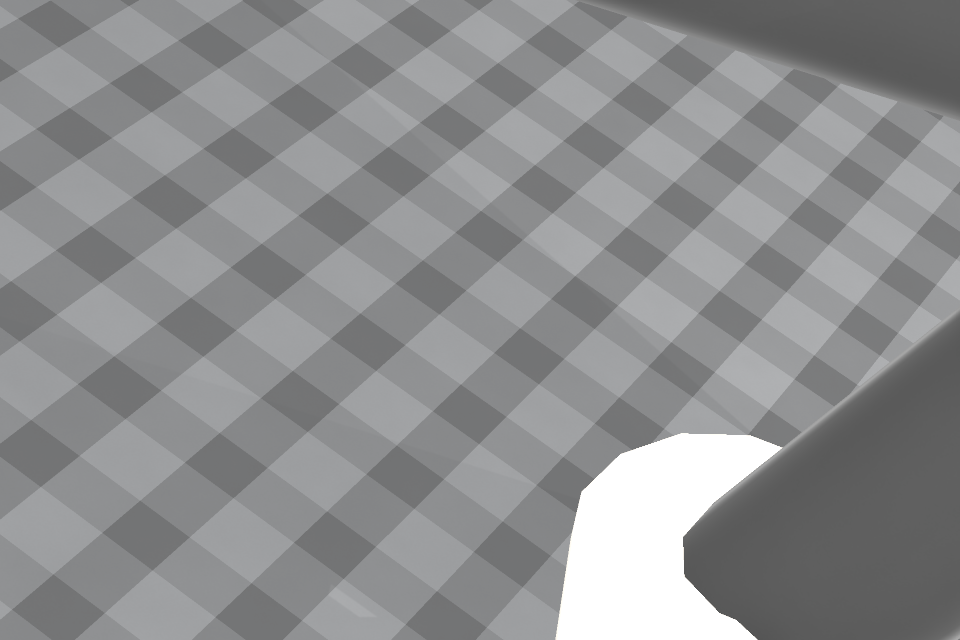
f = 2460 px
In this picture, how far from the camera is pixel [577, 595]?
Options: 441 mm | 748 mm
748 mm
Is pixel [634, 466] nearer than 600 mm to the camera or not?
Options: No | Yes
No
Pixel [695, 259] is less than 530 mm from camera, true?
Options: Yes | No
No
Let me check the distance from pixel [634, 466] to pixel [636, 182].
Options: 372 mm | 701 mm | 1321 mm | 2488 mm
372 mm
Is pixel [762, 608] more remote from the camera than pixel [101, 611]?
Options: Yes | No
No
What's the depth to pixel [647, 436]?
Options: 554 mm | 1002 mm
1002 mm
How much distance separates the camera from pixel [636, 182]?
Options: 2269 mm | 1126 mm | 4572 mm
1126 mm
Q: distance between pixel [647, 436] and pixel [762, 608]?
Options: 173 mm | 304 mm | 533 mm
304 mm
